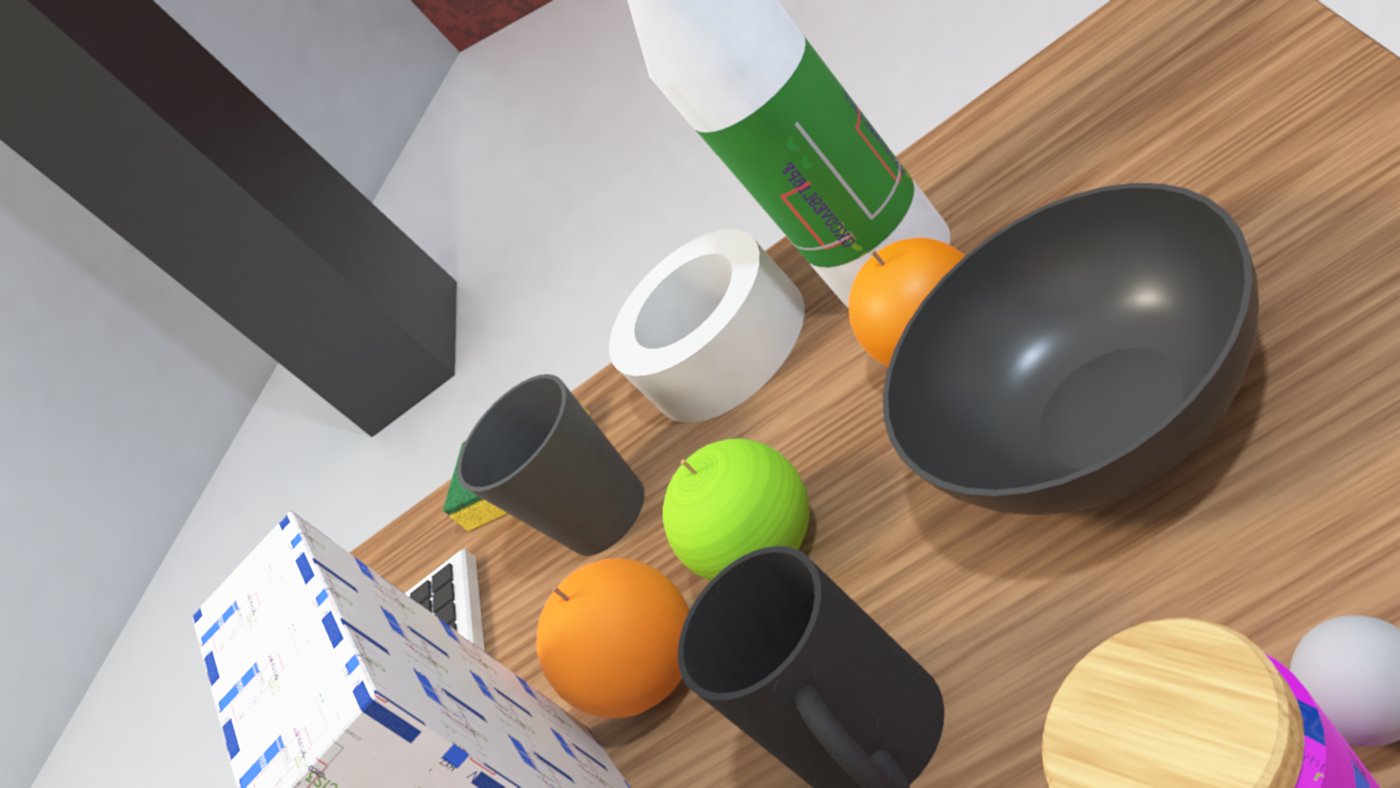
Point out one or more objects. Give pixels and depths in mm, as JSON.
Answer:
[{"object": "cup", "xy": [560, 475], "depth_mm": 765}]

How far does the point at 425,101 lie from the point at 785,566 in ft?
12.01

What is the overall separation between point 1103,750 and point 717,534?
30.2 cm

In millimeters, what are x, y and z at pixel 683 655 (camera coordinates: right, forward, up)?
(-7, 559, -107)

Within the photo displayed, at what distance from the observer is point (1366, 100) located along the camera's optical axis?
65.0 centimetres

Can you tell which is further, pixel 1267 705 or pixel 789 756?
pixel 789 756

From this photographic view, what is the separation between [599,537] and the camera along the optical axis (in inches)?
31.52

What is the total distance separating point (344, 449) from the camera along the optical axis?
112.86 inches

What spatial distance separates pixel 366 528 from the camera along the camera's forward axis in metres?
2.58

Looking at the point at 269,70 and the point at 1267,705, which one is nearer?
the point at 1267,705

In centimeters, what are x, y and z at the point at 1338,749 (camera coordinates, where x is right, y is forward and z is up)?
(17.4, 37.2, -9.7)

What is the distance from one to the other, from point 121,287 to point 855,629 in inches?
117.83

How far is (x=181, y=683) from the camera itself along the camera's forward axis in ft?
8.72

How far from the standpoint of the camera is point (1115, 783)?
37.2 cm

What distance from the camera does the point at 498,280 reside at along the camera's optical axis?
9.562ft

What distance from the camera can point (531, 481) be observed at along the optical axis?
2.487 ft

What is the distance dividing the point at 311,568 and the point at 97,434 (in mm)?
2759

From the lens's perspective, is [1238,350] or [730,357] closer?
[1238,350]
